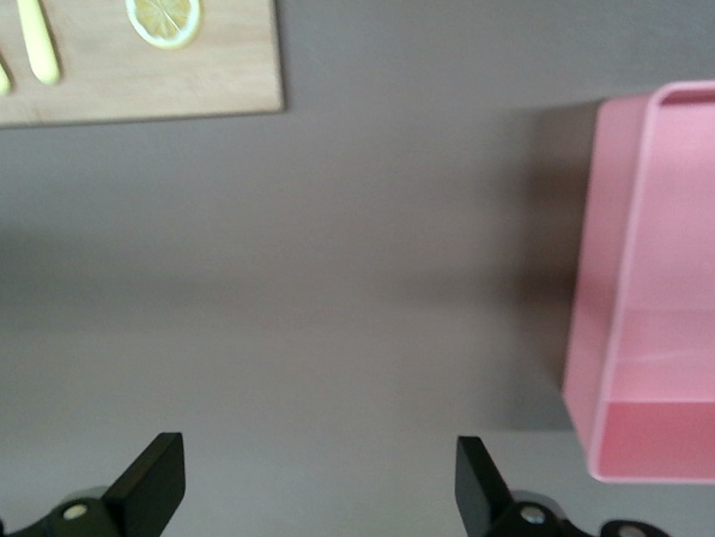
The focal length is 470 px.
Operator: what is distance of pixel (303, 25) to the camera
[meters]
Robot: approximately 0.382 meters
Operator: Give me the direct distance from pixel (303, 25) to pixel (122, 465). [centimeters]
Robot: approximately 54.0 centimeters
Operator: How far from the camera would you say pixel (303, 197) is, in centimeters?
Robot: approximately 43.1 centimeters
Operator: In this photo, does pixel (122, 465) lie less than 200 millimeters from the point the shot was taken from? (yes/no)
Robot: no
